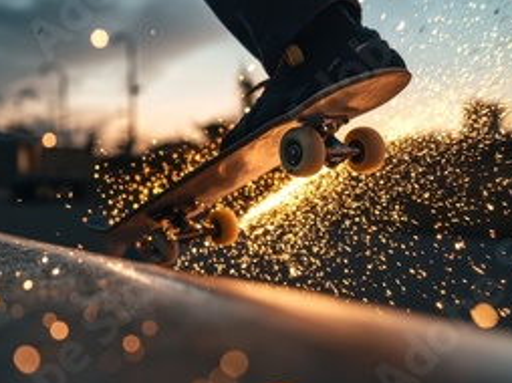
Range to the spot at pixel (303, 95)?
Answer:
1.58 m
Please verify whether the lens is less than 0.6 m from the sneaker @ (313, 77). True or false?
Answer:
false
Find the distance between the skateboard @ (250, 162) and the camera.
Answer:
1.82 m
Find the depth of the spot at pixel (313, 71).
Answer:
1.57 m
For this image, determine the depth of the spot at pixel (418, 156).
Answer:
2.55 m
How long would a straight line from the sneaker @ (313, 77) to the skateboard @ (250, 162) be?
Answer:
0.29 m
